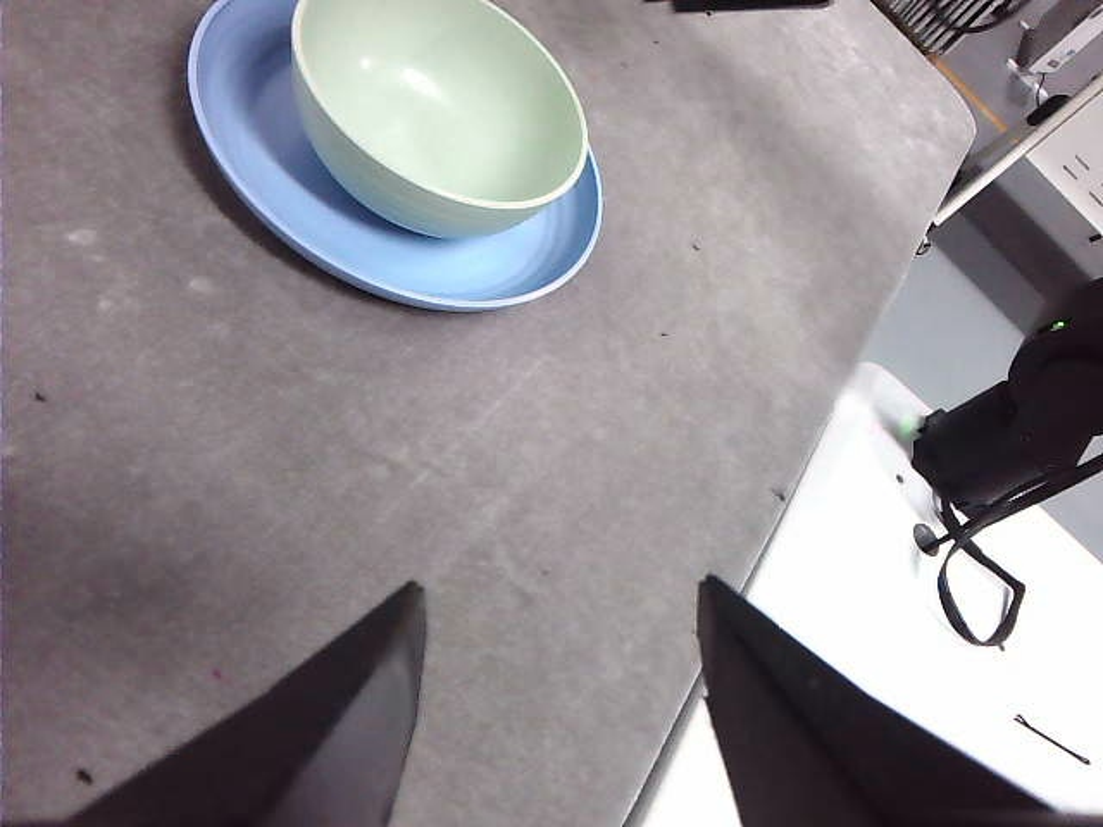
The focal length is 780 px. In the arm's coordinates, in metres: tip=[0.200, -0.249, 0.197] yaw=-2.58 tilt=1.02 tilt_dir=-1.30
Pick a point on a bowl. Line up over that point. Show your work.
Bowl: pixel (438, 111)
Spot straight below the gripper: (343, 786)
Gap right in the image ≈ -0.006 m (measured in the arm's xy plane; from this camera angle, the point appears right of the landing spot)
Gap up in the image ≈ 0.317 m
Image right, in the arm's axes = (cos(yaw), sin(yaw)) = (cos(-2.58), sin(-2.58)) = (-0.846, -0.533)
Image up, in the arm's axes = (-sin(yaw), cos(yaw)) = (0.533, -0.846)
Move = gap right * image right + gap up * image up = -0.006 * (-0.846, -0.533) + 0.317 * (0.533, -0.846) = (0.174, -0.265) m
Target = tip + move = (0.200, -0.249) + (0.174, -0.265) = (0.374, -0.514) m
Length of the move = sqrt(0.174^2 + (-0.265)^2) = 0.317 m
Already lined up (within 0.02 m)? 0.317 >= 0.02, so no
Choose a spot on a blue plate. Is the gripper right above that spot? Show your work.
Blue plate: pixel (238, 59)
Spot straight below the gripper: (343, 786)
Gap right in the image ≈ -0.099 m
Gap up in the image ≈ 0.287 m
Image right, in the arm's axes = (cos(yaw), sin(yaw)) = (cos(-2.58), sin(-2.58)) = (-0.846, -0.533)
Image up, in the arm's axes = (-sin(yaw), cos(yaw)) = (0.533, -0.846)
Move = gap right * image right + gap up * image up = -0.099 * (-0.846, -0.533) + 0.287 * (0.533, -0.846) = (0.237, -0.190) m
Target = tip + move = (0.200, -0.249) + (0.237, -0.190) = (0.437, -0.439) m
Length of the move = sqrt(0.237^2 + (-0.190)^2) = 0.304 m
Lined up (within 0.02 m)? 0.304 >= 0.02, so no
